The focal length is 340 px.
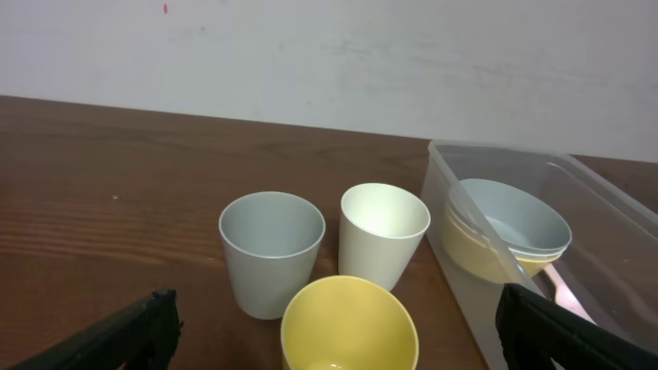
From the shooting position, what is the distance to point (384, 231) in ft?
1.070

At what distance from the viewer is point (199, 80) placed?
1.808 ft

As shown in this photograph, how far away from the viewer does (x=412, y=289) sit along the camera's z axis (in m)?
0.322

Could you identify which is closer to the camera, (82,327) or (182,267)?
(82,327)

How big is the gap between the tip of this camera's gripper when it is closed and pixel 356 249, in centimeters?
17.9

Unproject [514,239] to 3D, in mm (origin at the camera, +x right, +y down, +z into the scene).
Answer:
(201, 60, 365)

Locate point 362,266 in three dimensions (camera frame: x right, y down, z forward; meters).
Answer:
(0.025, 0.067, 0.278)

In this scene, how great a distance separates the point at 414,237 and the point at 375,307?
0.068 m

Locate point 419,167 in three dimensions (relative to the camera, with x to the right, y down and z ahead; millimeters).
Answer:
(141, -30, 536)

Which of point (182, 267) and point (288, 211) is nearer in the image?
point (288, 211)

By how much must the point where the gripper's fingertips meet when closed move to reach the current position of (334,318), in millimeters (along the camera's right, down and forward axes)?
(3, 54, 127)

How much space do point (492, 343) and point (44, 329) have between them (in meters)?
0.305

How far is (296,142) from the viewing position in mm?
551

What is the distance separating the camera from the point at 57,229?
1.061 feet

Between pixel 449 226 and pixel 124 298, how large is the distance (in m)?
0.297

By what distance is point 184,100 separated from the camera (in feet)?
1.863

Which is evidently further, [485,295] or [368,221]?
[368,221]

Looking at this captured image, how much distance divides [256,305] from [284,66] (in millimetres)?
404

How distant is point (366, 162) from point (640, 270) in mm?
339

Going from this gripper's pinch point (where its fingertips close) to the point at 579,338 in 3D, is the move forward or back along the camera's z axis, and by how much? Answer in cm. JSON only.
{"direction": "back", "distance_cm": 3.5}

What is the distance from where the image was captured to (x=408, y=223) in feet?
0.995

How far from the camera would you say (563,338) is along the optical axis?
6.2 centimetres

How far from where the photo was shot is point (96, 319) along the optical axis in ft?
0.833

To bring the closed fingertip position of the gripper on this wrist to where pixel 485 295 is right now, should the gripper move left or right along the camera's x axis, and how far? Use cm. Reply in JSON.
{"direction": "right", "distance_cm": 12.7}

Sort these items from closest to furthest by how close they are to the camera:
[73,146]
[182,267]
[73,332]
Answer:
[73,332] < [182,267] < [73,146]

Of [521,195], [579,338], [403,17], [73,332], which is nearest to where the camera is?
[579,338]
